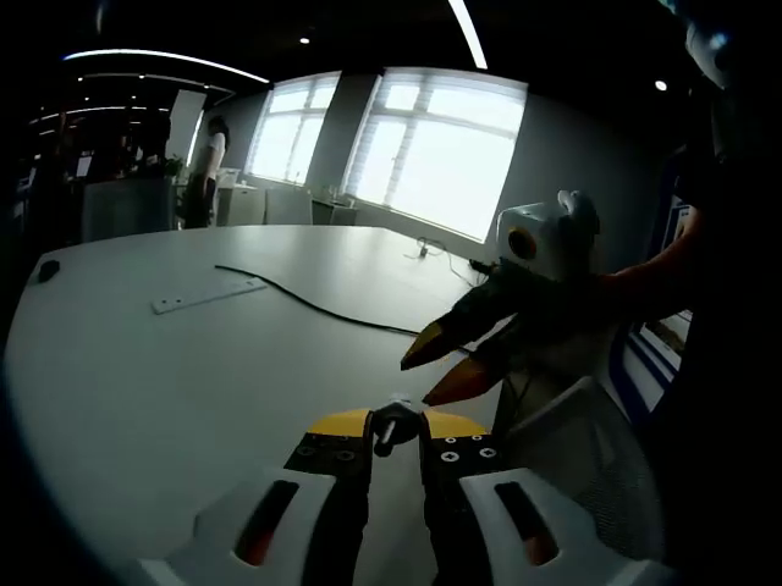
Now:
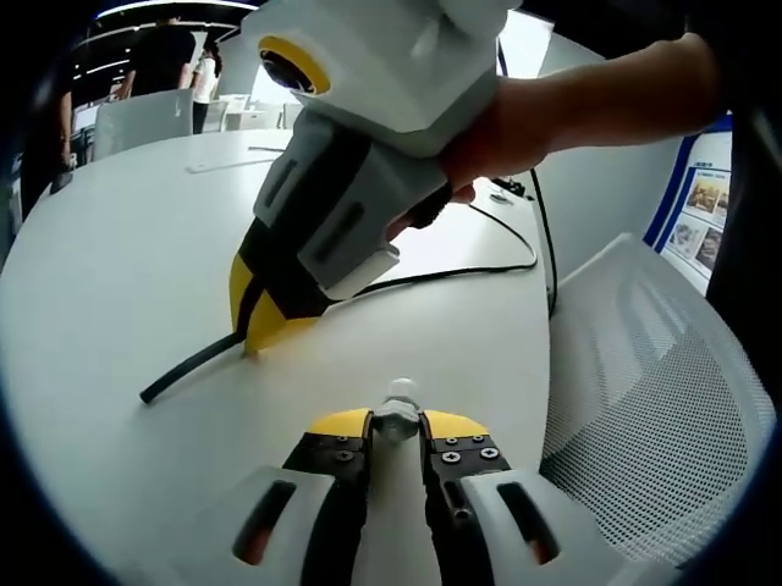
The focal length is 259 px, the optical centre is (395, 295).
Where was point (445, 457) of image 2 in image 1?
on the gripper
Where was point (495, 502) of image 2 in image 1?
on the gripper
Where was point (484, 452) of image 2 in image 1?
on the gripper
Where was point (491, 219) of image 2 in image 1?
hidden
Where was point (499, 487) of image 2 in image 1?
on the gripper
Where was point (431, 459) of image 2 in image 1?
on the gripper
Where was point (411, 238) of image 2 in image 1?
hidden
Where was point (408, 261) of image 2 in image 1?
hidden
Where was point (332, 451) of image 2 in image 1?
on the gripper
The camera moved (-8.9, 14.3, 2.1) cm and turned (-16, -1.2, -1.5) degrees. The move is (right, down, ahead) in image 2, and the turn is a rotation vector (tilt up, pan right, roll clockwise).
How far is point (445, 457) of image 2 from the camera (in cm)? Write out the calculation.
In image 1: it moves with the camera, so can't triangulate
Depth ≈ 7.2 cm
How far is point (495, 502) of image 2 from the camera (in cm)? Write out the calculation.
In image 1: it moves with the camera, so can't triangulate
Depth ≈ 4.5 cm
